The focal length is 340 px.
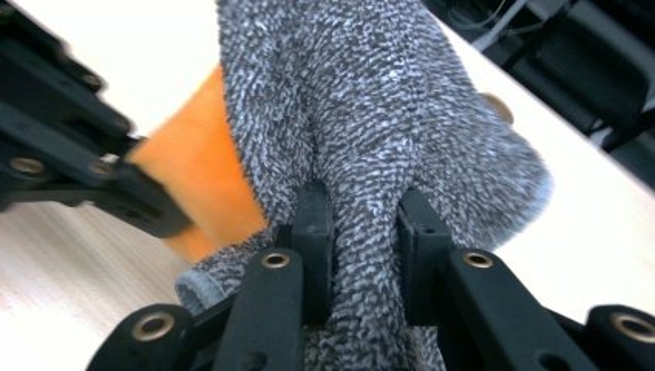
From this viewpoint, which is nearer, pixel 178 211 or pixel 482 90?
pixel 178 211

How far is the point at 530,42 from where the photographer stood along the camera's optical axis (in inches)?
44.89

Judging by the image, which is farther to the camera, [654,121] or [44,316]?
[654,121]

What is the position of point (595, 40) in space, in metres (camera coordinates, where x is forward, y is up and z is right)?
(1.256, 0.543, 1.012)

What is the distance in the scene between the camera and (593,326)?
0.06 metres

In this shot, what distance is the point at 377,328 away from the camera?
74mm

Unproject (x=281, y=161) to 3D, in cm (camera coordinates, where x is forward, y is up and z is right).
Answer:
(9.5, 0.7, -1.3)

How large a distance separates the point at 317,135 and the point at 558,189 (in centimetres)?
36.3

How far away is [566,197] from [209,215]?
37.6 cm

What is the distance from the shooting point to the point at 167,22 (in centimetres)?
28.2

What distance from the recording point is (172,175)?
12.8 cm

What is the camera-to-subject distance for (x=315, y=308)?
0.08 m

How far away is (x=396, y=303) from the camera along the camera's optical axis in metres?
0.08

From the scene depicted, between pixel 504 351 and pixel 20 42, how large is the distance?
17.0 cm

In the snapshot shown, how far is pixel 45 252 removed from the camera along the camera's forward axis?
0.577 feet

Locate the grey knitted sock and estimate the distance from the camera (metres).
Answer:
(371, 132), 0.092 metres

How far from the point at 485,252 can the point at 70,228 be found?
0.689 ft

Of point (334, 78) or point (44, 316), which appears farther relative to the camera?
point (44, 316)
